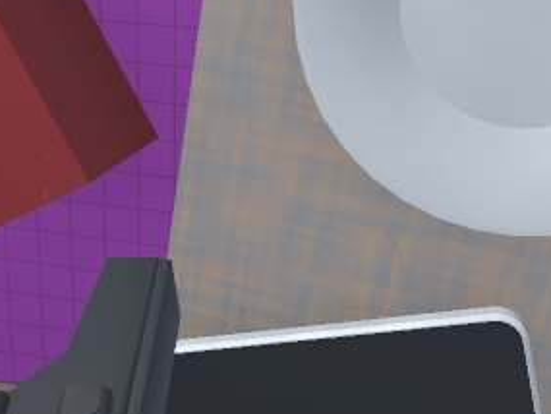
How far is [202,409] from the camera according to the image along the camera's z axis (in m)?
0.303

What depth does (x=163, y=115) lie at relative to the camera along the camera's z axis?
0.908 ft

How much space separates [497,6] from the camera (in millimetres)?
231

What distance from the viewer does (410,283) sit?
10.79 inches
